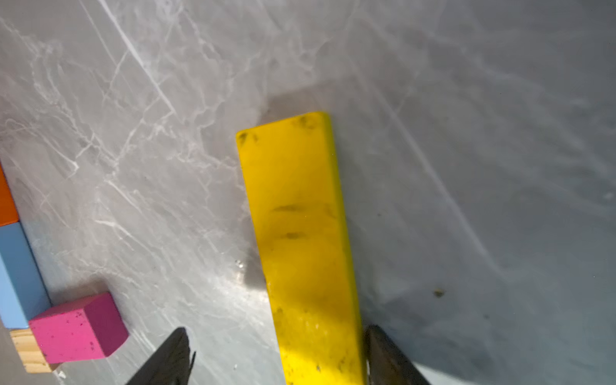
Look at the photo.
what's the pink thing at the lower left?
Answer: It's a small pink block.
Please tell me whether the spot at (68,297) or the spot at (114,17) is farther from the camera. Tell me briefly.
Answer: The spot at (68,297) lies farther out.
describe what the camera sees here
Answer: A long yellow block lies on a grey marbled surface between two dark gripper tips, with a few other coloured blocks at the left edge.
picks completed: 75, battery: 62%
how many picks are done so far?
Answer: 75 picks
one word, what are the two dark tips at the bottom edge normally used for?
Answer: Gripping
